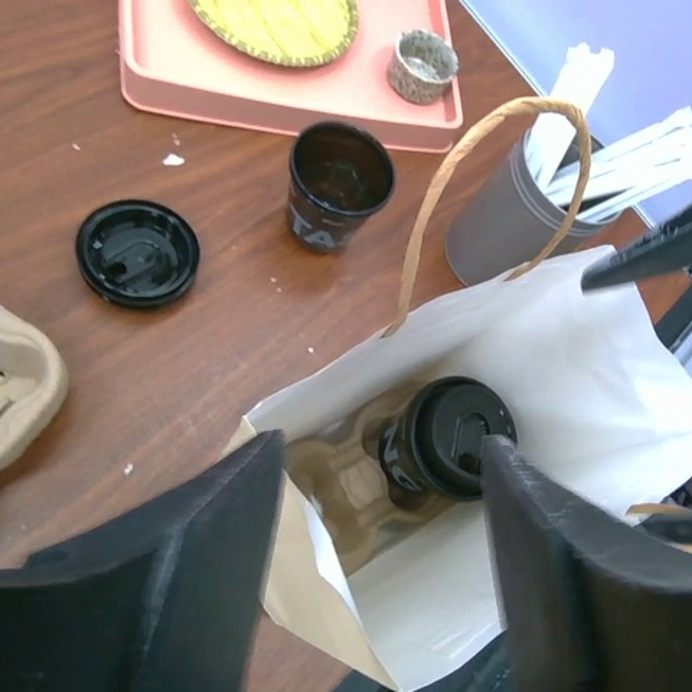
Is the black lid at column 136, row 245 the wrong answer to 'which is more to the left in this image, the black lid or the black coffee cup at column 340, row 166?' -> no
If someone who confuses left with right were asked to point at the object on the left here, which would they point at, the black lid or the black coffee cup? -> the black coffee cup
